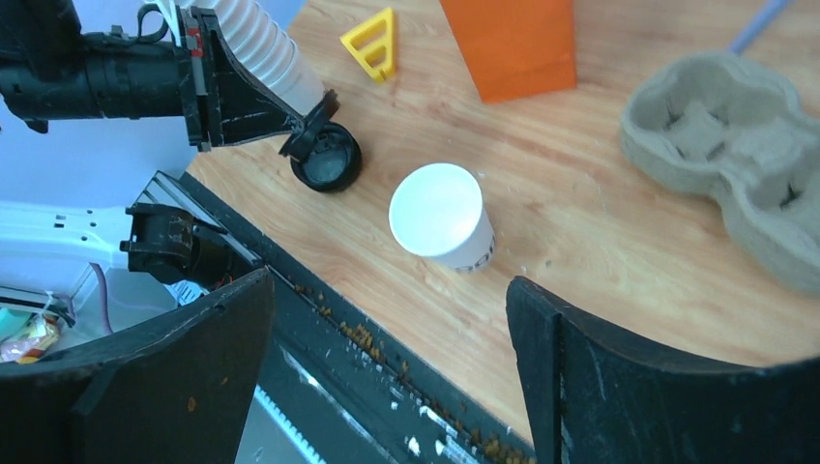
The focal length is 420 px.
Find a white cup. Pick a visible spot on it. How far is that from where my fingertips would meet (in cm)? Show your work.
Where the fingertips would meet: at (389, 280), depth ~ 14.9 cm
White cup: at (439, 221), depth ~ 36.9 cm
Forward = object depth - fingertip depth = 36.9 - 14.9 = 22.0 cm
Right of the fingertips ~ 3.6 cm
Down from the fingertips ~ -2.5 cm
Straight-line distance = sqrt(forward**2 + right**2 + down**2) = sqrt(22.0**2 + 3.6**2 + (-2.5)**2) = 22.4 cm
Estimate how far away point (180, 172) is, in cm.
82.2
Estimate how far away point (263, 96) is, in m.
0.357
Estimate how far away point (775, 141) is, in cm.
29.9
